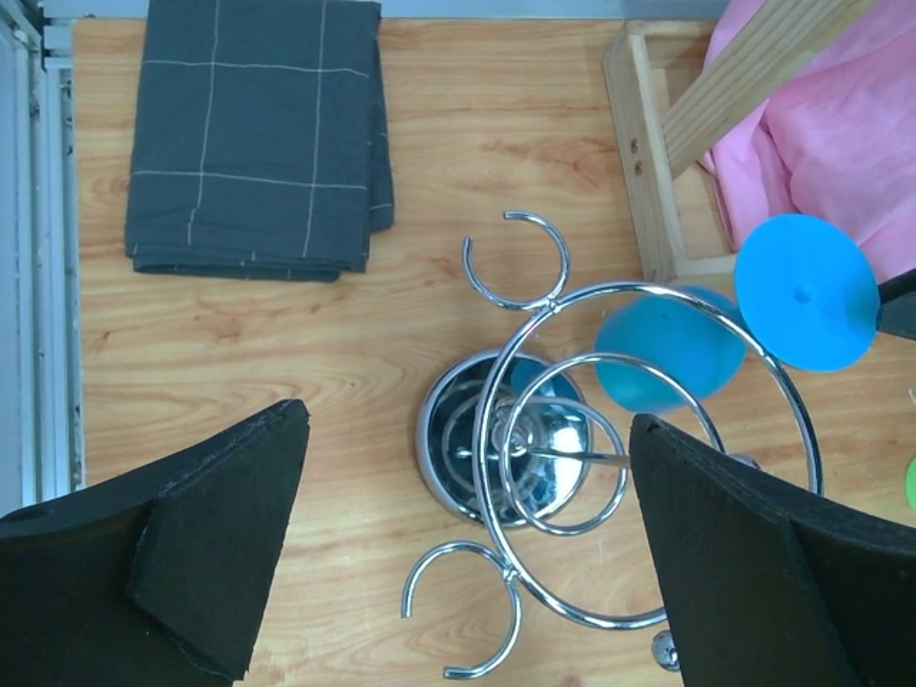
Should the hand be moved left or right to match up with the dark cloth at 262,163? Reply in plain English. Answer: Aligning the TCP with the dark cloth at 262,163 requires a shift to the left.
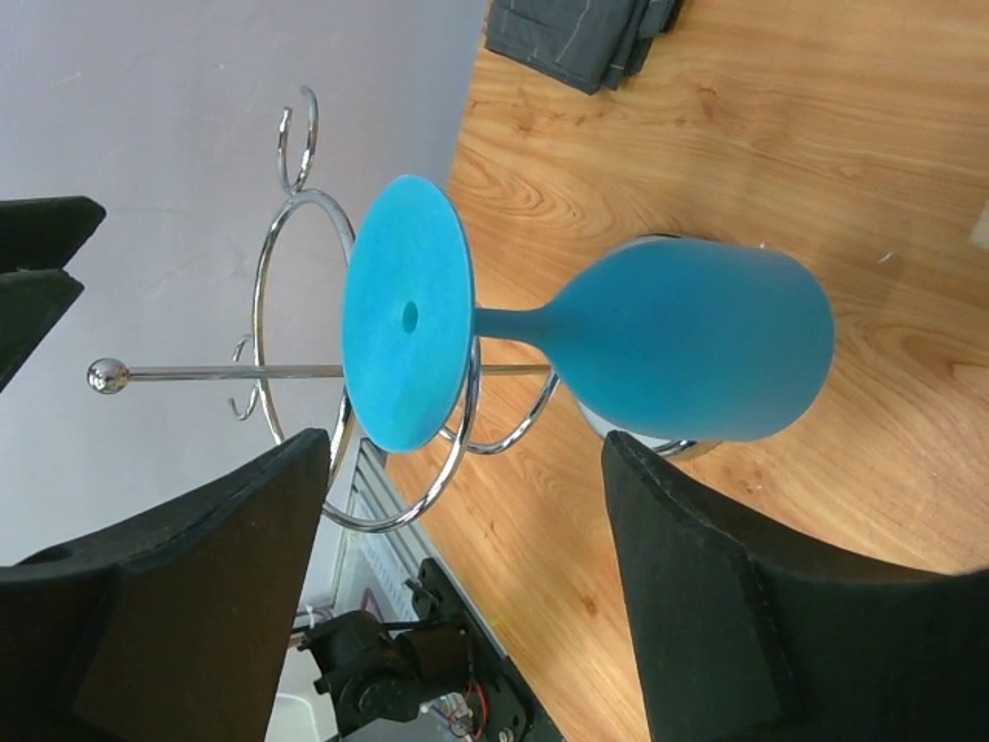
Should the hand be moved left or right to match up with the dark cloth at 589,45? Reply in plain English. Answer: Aligning the TCP with the dark cloth at 589,45 requires a shift to the right.
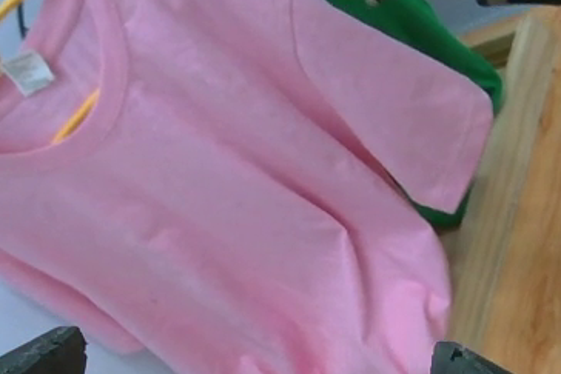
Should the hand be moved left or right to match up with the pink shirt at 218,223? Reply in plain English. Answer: Aligning the TCP with the pink shirt at 218,223 requires a shift to the left.
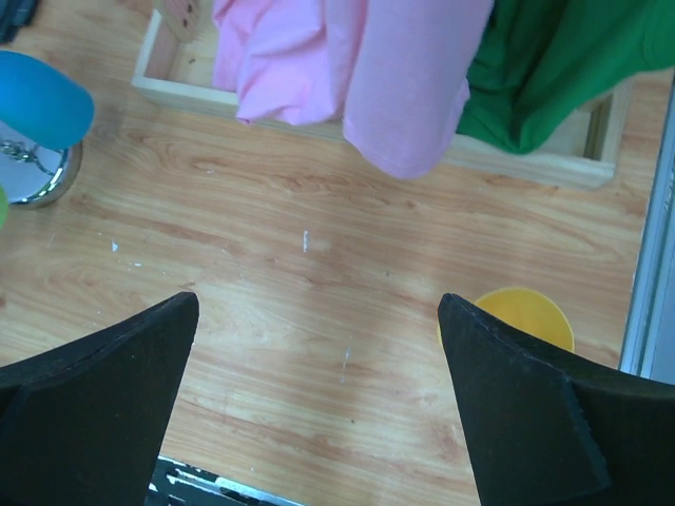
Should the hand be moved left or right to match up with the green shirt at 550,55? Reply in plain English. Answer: Aligning the TCP with the green shirt at 550,55 requires a shift to the right.
